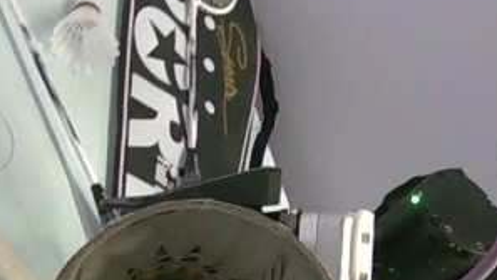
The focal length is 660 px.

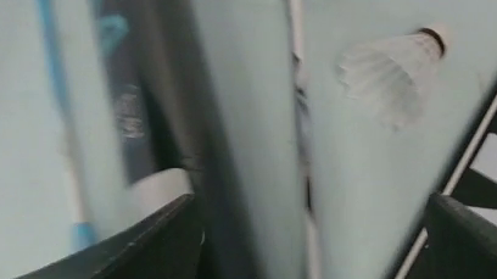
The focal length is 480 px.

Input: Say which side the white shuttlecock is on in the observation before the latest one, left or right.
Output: left
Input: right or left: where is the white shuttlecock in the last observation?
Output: right
